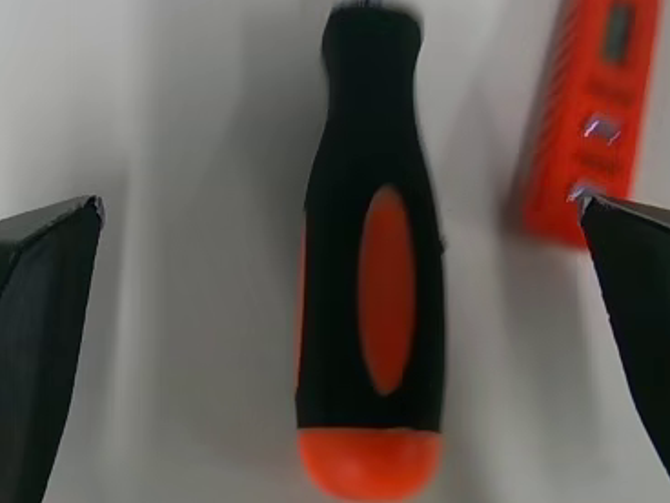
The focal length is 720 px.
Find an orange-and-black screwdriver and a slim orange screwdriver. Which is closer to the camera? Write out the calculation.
Orange-and-black screwdriver: pixel (370, 274), depth: about 11.0 cm
Slim orange screwdriver: pixel (607, 82), depth: about 13.0 cm
Depths: 11.0 < 13.0
Closer to the camera: orange-and-black screwdriver
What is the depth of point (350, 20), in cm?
12.8
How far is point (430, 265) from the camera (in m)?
0.113
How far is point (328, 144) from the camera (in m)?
0.121
